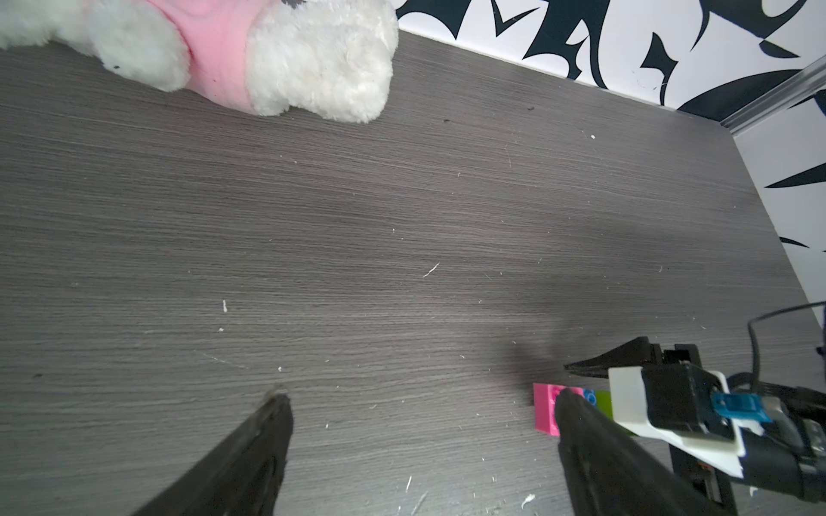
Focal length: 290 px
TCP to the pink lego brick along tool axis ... 12.0 cm
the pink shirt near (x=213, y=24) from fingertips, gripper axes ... 15.8 cm to the left; 13.2 cm up; 20.5 cm forward
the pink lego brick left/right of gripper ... right
